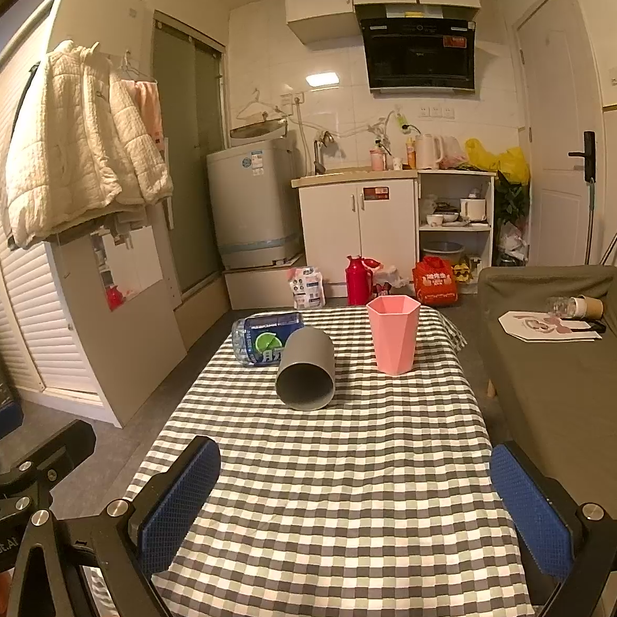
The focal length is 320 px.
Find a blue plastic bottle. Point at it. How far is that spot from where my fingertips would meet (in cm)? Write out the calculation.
Where the fingertips would meet: pixel (360, 435), depth ≈ 12.9 cm
Blue plastic bottle: pixel (259, 338), depth ≈ 46.1 cm
Ahead = object depth - fingertip depth = 46.1 - 12.9 = 33.2 cm
Right of the fingertips ≈ -14.5 cm
Down from the fingertips ≈ -4.8 cm
Total distance = √(ahead² + right² + down²) = √(33.2² + (-14.5)² + (-4.8)²) = 36.5 cm
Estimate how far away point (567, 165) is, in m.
1.240
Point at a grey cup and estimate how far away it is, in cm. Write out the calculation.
Location: (305, 381)
Edges: (305, 326), (305, 410)
Size in the image = 410 - 326 = 84 px
Real size ≈ 11.2 cm
Distance = focal length × real size / size in the image = 320 × 11.2 / 84 = 42.7 cm
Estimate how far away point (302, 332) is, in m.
0.431
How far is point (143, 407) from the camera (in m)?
1.203
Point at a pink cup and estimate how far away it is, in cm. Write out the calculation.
Location: (396, 347)
Edges: (386, 373), (395, 295)
Size in the image = √((395 - 386)² + (373 - 295)²) = 79 px
Real size ≈ 10.7 cm
Distance = focal length × real size / size in the image = 320 × 10.7 / 79 = 43.3 cm
